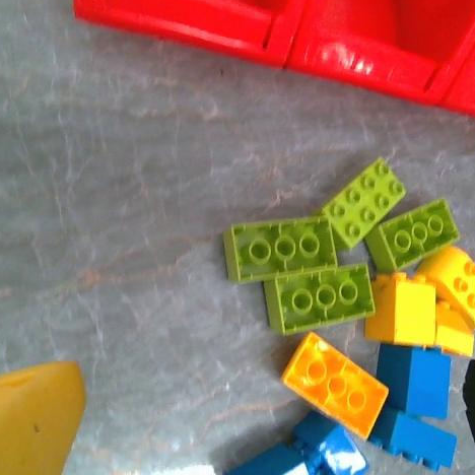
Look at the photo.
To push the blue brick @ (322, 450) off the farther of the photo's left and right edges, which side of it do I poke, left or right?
right
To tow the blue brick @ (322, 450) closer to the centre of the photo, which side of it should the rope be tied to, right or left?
left
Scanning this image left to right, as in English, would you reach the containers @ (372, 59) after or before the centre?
after
